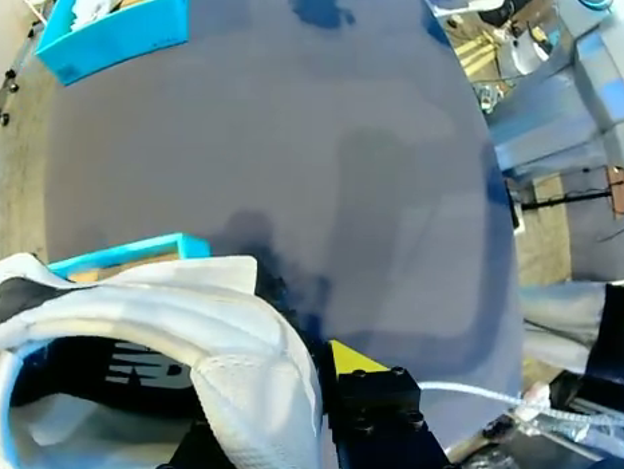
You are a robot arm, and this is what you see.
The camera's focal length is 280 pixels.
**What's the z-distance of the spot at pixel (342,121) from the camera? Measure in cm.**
In this image, the depth of the spot at pixel (342,121) is roughly 48.0 centimetres.

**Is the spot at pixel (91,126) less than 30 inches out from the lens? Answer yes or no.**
yes

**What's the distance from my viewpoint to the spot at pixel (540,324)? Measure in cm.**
The spot at pixel (540,324) sits 90.0 centimetres from the camera.

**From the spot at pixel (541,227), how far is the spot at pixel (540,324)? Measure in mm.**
Straight-line distance, the spot at pixel (541,227) to the spot at pixel (540,324): 1032 millimetres.

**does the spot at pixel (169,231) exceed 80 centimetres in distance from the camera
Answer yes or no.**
no

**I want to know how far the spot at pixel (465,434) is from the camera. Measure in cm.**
The range from the camera to the spot at pixel (465,434) is 49.3 centimetres.

